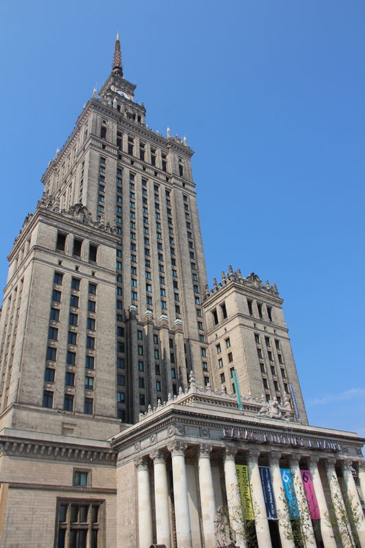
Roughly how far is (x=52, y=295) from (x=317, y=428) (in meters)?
37.1

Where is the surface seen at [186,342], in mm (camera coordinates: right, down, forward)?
(705, 11696, 79438)

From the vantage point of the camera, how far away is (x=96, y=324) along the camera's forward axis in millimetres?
60125

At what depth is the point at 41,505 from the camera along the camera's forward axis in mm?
44469

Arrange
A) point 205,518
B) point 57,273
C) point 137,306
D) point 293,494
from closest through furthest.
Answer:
point 205,518
point 293,494
point 57,273
point 137,306

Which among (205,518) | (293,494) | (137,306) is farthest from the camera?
(137,306)

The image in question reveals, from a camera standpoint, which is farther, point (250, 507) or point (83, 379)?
point (83, 379)

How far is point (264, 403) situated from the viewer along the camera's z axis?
6322cm

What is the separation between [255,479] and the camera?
1892 inches

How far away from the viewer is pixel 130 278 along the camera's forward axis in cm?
7900

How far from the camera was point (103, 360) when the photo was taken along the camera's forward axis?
57906 mm

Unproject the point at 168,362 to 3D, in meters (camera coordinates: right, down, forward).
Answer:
(-2.27, 13.87, 72.94)

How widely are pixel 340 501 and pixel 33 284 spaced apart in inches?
1739

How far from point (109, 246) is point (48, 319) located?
1736 cm

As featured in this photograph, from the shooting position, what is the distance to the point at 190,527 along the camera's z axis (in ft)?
132

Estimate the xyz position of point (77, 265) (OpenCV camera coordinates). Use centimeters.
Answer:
(-1433, -117, 6328)

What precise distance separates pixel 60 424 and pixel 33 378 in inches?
229

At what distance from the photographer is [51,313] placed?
5703cm

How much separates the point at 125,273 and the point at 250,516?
44151 millimetres

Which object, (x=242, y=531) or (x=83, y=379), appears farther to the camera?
(x=83, y=379)

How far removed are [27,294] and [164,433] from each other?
2456 centimetres

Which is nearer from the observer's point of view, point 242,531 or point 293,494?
point 242,531

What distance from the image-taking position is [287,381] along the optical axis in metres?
78.8
